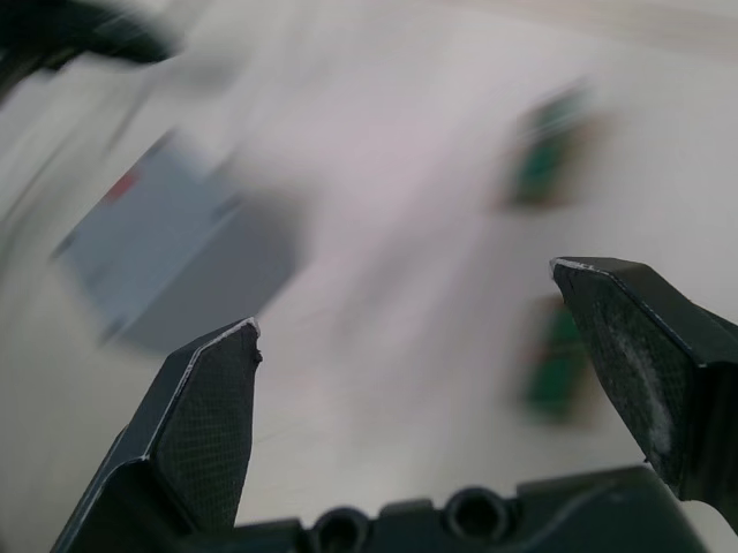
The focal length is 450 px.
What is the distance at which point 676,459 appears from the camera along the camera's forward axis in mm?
66

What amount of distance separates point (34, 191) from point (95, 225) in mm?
127

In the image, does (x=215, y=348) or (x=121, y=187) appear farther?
(x=121, y=187)

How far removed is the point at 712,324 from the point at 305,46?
10.21 inches

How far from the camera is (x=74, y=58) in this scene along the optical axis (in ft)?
0.797

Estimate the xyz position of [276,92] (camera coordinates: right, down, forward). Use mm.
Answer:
(-53, -100, 253)

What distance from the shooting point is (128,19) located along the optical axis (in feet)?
0.783

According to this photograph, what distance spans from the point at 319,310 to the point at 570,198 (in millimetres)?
115

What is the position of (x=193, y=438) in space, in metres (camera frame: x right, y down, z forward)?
(-0.028, 0.026, 0.070)

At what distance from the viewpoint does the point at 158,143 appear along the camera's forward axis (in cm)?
21.0

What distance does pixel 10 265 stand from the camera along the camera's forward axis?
244mm

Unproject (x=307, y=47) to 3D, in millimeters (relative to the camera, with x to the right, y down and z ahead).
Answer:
(-37, -131, 264)

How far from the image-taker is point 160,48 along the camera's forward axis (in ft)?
0.810

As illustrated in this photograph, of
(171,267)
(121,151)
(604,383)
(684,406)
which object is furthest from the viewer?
(121,151)

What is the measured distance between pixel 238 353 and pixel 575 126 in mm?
178

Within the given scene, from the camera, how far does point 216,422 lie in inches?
3.08

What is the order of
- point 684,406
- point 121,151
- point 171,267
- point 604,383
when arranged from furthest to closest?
point 121,151, point 171,267, point 604,383, point 684,406

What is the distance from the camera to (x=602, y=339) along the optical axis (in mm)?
85

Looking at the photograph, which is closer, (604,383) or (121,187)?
(604,383)

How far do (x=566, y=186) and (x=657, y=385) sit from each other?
0.453 ft

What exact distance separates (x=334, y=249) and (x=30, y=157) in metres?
0.220

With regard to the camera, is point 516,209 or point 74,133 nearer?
point 516,209

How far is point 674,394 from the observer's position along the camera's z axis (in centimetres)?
6.5
